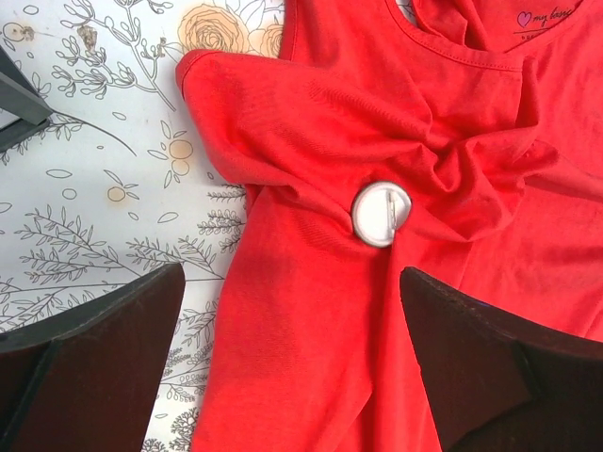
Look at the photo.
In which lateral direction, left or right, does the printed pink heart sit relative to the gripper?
Right.

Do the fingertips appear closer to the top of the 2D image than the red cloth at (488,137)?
No.

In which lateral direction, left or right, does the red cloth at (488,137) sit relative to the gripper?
Right.

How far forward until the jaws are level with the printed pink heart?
Approximately 8.7 inches.

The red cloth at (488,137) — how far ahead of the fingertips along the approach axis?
Approximately 4.8 inches.

